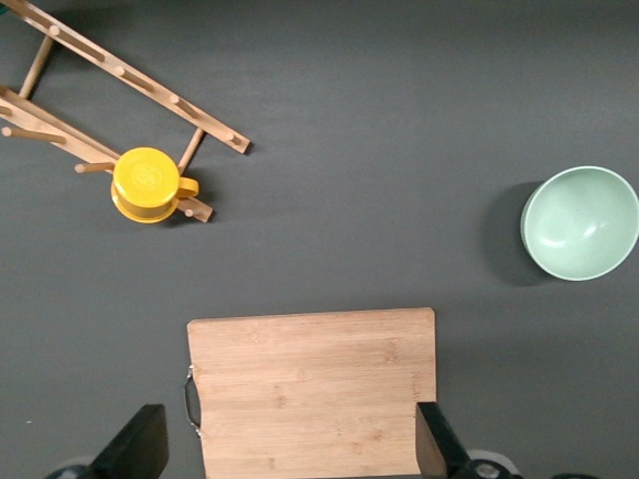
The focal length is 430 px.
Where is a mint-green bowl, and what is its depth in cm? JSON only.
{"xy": [582, 219], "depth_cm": 53.9}
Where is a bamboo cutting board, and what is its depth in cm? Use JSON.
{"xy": [310, 395], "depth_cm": 58.7}
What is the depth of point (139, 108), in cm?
54.4
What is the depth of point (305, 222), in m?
0.562
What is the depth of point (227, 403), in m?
0.594
